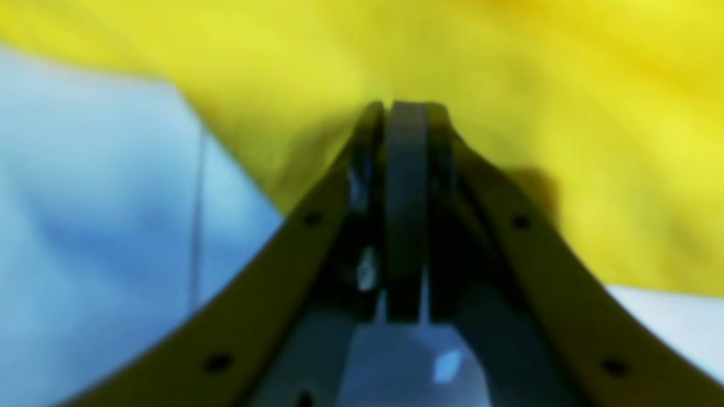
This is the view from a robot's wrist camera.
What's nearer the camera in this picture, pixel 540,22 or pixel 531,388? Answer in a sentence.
The closer one is pixel 531,388.
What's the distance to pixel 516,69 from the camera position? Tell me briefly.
Roughly 11.3 cm from the viewpoint.
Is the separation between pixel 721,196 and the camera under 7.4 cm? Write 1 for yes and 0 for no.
0
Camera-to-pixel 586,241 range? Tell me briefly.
Somewhere near 11.7 cm.
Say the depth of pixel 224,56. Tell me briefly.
Depth: 12.6 cm.
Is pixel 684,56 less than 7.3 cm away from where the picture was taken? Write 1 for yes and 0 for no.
0
